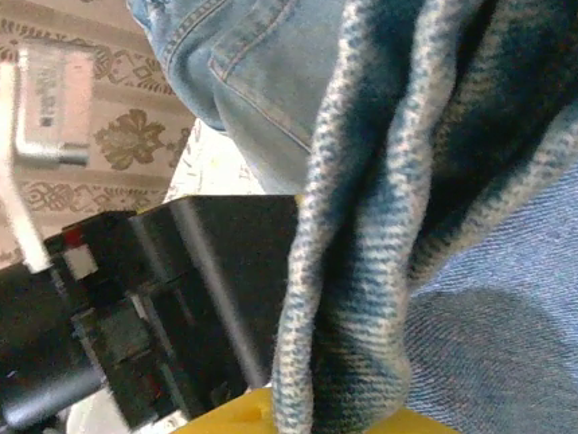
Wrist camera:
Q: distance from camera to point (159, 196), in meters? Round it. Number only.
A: 0.59
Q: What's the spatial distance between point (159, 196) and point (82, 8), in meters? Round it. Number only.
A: 0.22
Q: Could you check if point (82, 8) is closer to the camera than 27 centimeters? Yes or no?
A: no
